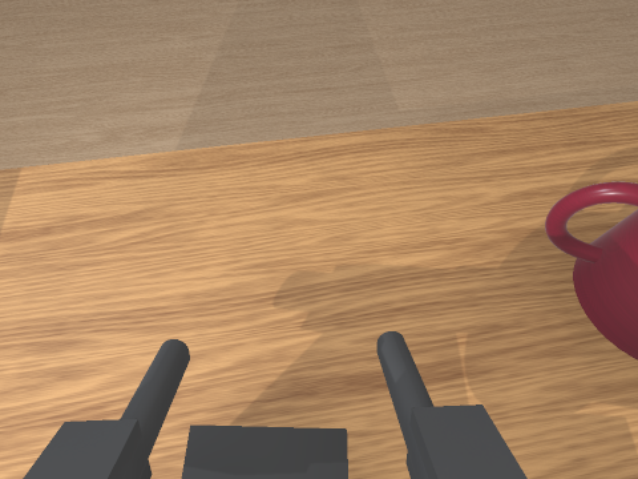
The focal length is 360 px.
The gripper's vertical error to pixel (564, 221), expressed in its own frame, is 4 cm up.
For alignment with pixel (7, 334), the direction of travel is left.
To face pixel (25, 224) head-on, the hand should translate 17 cm to the left and 2 cm up.
